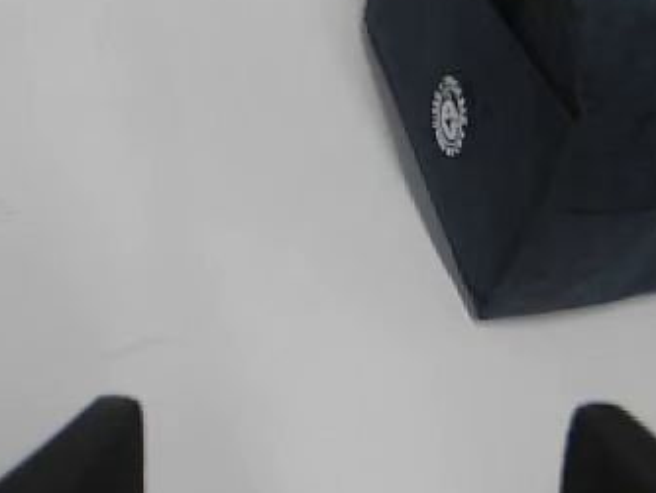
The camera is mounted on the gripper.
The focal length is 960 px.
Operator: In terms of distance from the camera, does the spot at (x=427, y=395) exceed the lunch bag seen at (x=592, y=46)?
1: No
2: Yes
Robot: 2
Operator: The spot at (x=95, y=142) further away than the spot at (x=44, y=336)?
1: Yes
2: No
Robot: 1
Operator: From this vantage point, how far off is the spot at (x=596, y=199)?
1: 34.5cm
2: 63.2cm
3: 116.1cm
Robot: 1
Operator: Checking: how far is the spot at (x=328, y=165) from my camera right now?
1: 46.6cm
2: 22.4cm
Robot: 1
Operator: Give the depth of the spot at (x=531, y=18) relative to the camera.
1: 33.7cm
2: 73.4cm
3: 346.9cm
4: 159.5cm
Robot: 1
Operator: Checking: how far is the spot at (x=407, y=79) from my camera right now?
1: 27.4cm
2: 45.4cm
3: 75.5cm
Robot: 2
